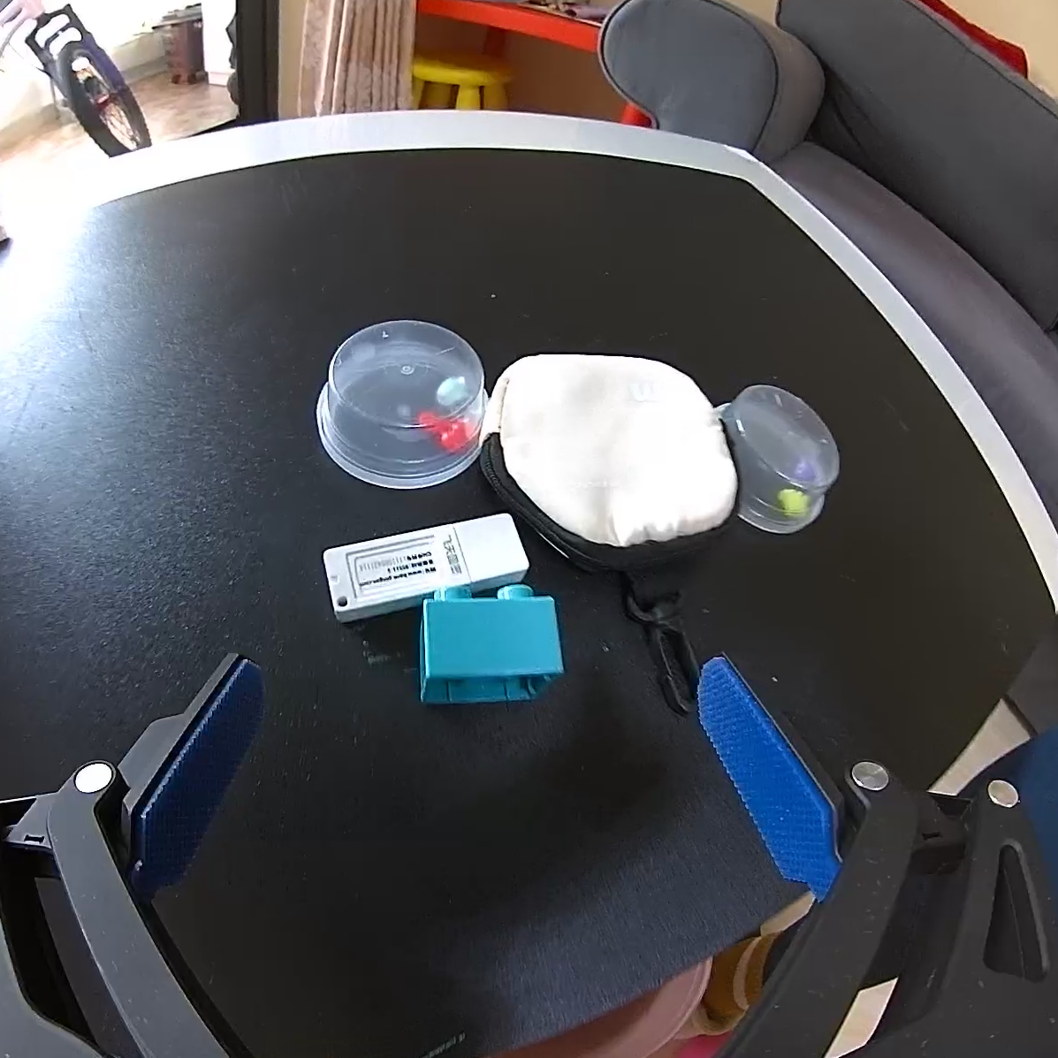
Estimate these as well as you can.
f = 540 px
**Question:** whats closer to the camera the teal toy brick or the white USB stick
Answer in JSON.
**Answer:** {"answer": "teal toy brick"}

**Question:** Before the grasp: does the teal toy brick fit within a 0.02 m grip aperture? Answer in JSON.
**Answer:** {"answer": false}

